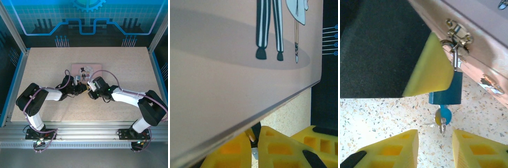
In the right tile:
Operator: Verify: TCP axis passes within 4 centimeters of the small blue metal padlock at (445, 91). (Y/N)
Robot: Y.
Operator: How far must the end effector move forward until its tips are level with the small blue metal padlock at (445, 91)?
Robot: 0.7 inches.
